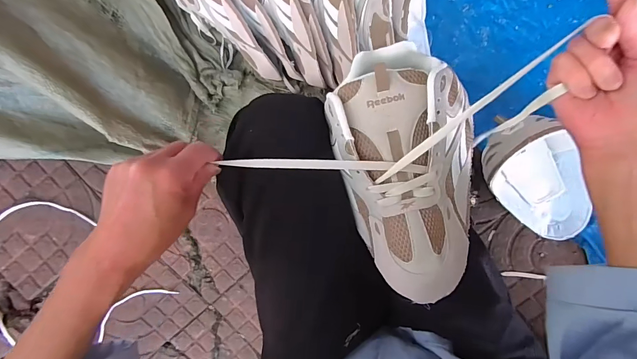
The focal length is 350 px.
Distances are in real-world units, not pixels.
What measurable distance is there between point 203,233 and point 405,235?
558 mm

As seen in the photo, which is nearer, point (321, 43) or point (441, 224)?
point (441, 224)

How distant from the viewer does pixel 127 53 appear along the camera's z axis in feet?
2.03

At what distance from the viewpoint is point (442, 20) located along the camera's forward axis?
2.132 ft

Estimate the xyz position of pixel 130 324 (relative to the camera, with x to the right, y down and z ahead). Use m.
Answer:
(-0.415, 0.320, 0.787)

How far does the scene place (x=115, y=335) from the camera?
781mm

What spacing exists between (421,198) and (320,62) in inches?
14.19

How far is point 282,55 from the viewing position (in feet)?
1.97

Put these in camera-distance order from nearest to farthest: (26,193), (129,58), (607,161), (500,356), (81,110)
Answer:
(607,161)
(500,356)
(81,110)
(129,58)
(26,193)

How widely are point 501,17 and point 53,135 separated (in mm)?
813

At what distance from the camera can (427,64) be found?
0.35 metres

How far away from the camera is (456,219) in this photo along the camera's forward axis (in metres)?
0.33

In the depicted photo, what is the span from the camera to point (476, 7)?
2.096 ft

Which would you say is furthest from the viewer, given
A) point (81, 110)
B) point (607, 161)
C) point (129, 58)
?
point (129, 58)

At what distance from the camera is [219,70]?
67.7 cm

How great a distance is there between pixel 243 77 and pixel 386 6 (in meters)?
0.30

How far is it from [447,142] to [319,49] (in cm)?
33.9

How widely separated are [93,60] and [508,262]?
32.88 inches

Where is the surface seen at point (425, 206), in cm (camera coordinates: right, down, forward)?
(9.9, 2.5, 31.7)

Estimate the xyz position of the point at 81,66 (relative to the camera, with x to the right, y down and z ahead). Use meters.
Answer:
(-0.376, -0.178, 0.575)

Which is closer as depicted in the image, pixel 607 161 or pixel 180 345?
pixel 607 161

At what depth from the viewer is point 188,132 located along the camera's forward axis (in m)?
0.66

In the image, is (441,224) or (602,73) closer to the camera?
(602,73)
